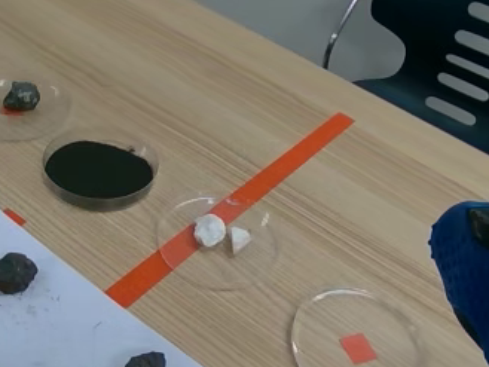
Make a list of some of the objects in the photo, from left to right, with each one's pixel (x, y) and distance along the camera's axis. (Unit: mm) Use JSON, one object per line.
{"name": "black rock", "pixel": [23, 95], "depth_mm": 495}
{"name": "black powder dish", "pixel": [91, 170], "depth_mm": 458}
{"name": "orange tape strip", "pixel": [180, 247], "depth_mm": 423}
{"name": "white chalk piece", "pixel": [210, 229], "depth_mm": 434}
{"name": "clear petri dish", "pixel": [217, 266], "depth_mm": 417}
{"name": "white chalk piece", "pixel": [238, 238], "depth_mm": 428}
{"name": "orange tape strip", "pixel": [357, 348], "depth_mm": 388}

